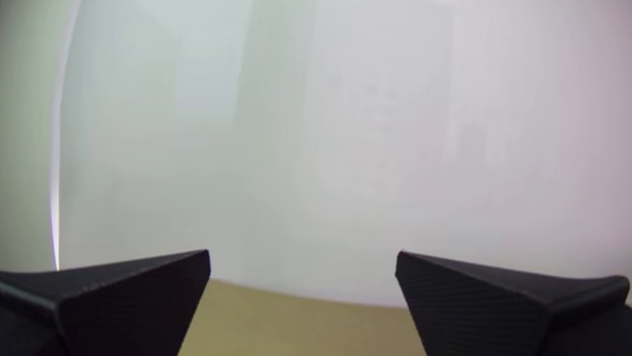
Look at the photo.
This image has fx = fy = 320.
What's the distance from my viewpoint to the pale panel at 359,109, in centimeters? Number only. 56.2
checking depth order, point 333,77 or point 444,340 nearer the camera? point 444,340
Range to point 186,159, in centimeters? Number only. 57.0
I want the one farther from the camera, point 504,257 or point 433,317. point 504,257
